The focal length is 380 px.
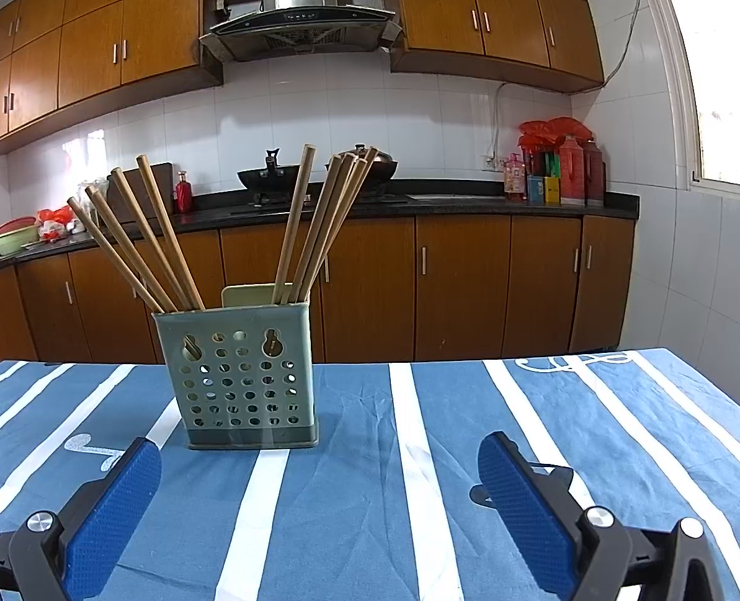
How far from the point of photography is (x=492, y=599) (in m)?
0.18

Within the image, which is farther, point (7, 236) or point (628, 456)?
point (7, 236)

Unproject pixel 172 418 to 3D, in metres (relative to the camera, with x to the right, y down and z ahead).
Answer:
(-0.215, 0.129, 0.365)

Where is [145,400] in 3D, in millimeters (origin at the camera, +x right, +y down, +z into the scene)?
(-269, 120, 394)

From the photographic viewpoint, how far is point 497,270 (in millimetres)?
1530

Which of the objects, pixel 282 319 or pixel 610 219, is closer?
pixel 282 319

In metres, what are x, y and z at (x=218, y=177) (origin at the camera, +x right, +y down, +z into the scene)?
(-0.768, -0.658, 1.816)

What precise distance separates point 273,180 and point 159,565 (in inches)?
58.50

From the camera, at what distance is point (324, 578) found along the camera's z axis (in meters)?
0.20

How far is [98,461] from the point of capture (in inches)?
11.05

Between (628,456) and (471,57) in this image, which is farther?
(471,57)

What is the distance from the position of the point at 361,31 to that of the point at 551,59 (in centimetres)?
93.4

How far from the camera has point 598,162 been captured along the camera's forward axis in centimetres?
164.1

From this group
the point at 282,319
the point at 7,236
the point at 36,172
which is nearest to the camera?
the point at 282,319

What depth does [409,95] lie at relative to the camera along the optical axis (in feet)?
5.93

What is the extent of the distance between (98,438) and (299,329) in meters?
0.26

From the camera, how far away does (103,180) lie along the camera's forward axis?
1.66m

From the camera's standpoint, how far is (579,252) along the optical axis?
1.54 metres

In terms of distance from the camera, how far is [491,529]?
0.773 feet

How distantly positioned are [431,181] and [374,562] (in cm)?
193.4

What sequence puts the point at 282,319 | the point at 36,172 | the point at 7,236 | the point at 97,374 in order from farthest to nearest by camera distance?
1. the point at 36,172
2. the point at 7,236
3. the point at 97,374
4. the point at 282,319

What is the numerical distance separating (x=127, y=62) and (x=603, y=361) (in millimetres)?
2022

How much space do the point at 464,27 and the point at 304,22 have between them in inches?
28.31
